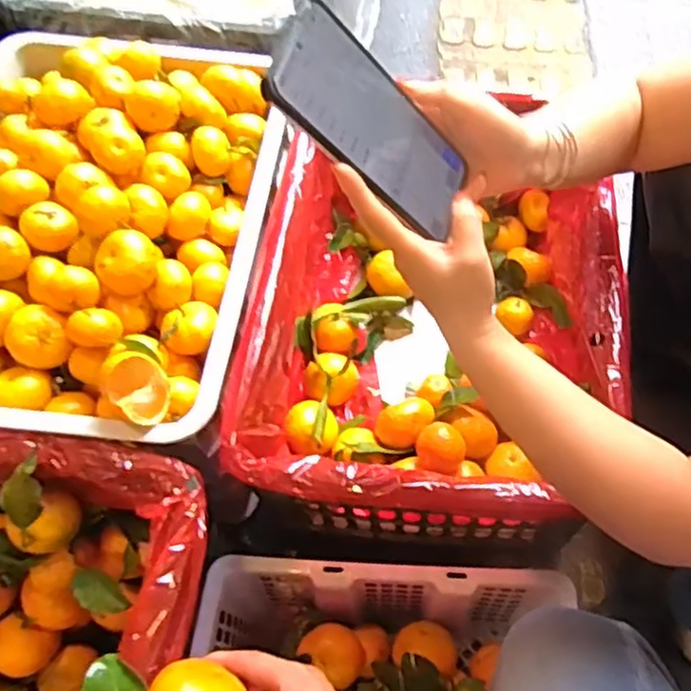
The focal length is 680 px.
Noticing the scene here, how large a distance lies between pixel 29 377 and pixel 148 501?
0.155 m

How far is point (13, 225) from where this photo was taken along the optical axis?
66.7cm

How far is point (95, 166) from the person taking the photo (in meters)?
0.682

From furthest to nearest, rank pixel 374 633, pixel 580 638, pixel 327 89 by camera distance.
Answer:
pixel 374 633 → pixel 580 638 → pixel 327 89

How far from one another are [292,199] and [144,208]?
5.33 inches

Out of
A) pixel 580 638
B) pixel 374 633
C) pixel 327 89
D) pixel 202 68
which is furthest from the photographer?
pixel 202 68

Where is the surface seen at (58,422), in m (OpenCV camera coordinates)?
(-0.225, 0.062, 0.591)

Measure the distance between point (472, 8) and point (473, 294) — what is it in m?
1.000

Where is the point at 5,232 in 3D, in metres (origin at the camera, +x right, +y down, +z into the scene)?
(-0.288, -0.099, 0.645)

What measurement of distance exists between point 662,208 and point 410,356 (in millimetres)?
317

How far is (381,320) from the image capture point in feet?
2.621

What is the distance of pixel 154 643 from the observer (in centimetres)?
51.5

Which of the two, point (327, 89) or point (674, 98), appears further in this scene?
point (674, 98)

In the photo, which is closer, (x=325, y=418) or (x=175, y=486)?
(x=175, y=486)

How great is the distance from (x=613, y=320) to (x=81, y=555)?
20.51 inches

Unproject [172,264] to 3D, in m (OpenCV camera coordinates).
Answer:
(-0.152, -0.074, 0.655)

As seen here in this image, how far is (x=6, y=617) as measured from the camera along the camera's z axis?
0.671 metres

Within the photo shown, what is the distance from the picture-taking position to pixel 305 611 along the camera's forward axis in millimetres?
708

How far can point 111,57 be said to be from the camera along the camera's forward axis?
756 mm

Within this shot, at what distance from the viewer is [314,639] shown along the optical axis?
661 mm

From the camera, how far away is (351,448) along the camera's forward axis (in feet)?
2.237

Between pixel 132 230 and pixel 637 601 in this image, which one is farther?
pixel 637 601

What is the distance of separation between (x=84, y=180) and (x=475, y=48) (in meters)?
0.788
